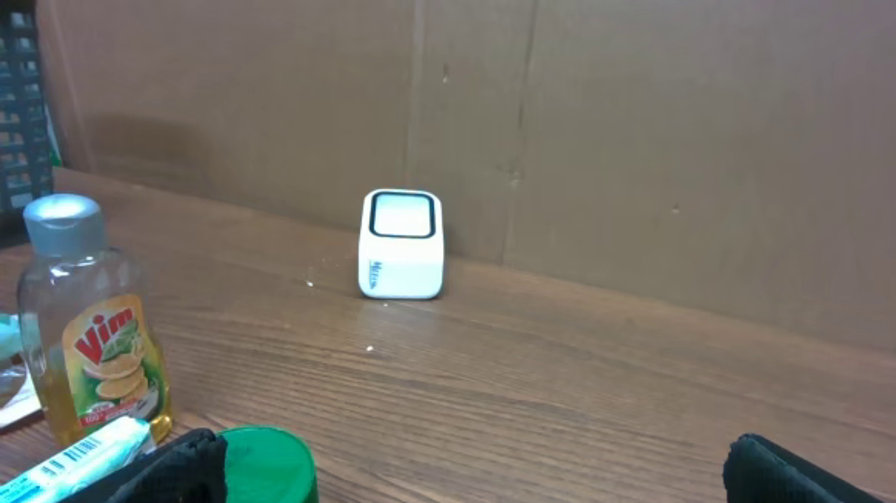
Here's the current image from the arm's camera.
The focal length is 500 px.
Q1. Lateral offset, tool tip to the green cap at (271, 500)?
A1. 9.0 cm to the left

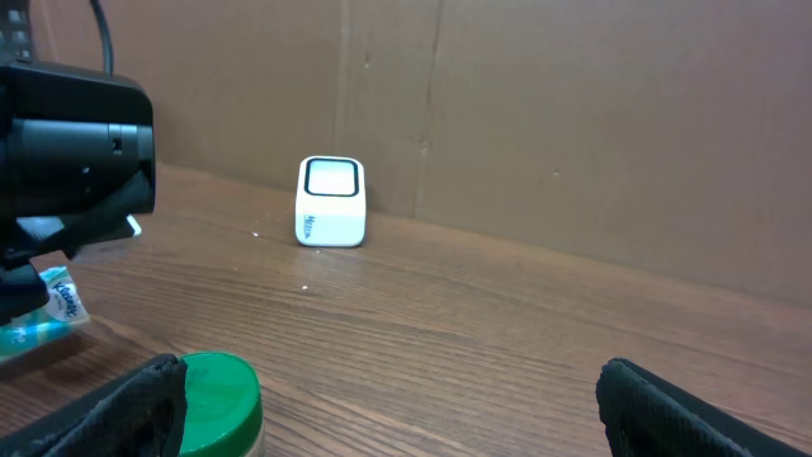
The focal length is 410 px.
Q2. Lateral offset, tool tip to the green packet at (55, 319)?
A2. 25.0 cm to the left

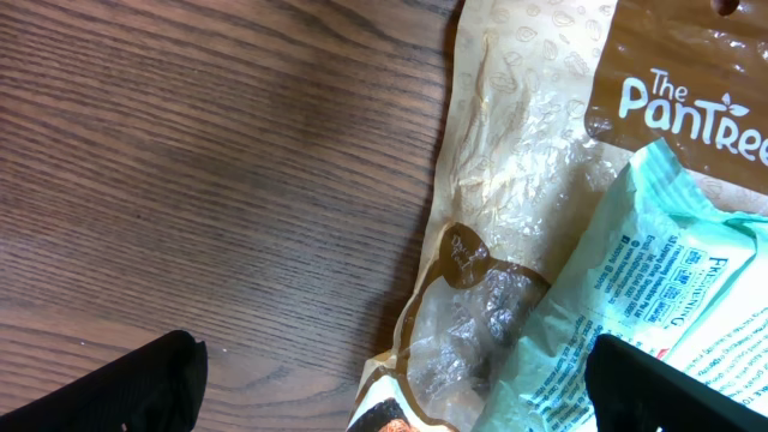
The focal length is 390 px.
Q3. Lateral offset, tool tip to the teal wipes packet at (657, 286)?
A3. 6.8 cm to the right

